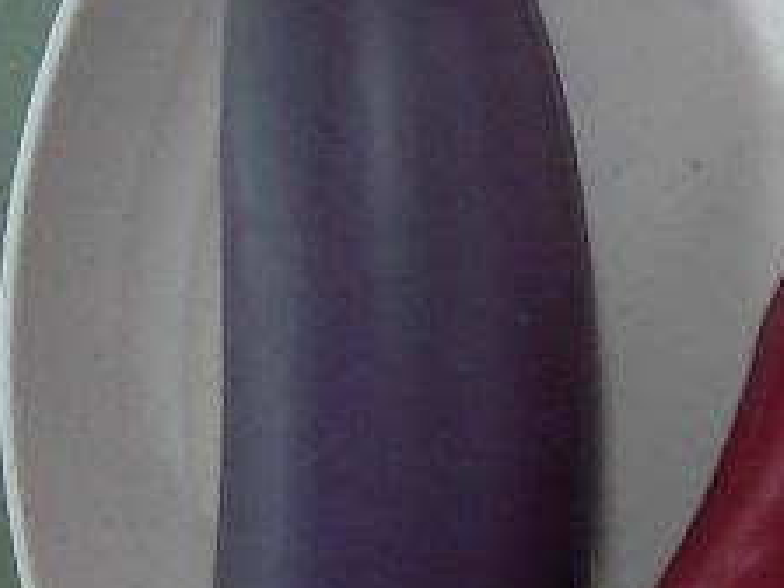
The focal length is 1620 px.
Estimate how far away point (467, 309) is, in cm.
16.3
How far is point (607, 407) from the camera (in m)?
0.198
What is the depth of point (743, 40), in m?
0.183
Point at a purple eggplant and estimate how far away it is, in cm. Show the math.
Pixel: (404, 533)
Edges: (217, 526), (586, 558)
Apparent size = √((586 - 217)² + (558 - 526)²) = 370 px
Actual size ≈ 3.9 cm
Distance = focal length × actual size / apparent size = 1620 × 3.9 / 370 = 17.1 cm
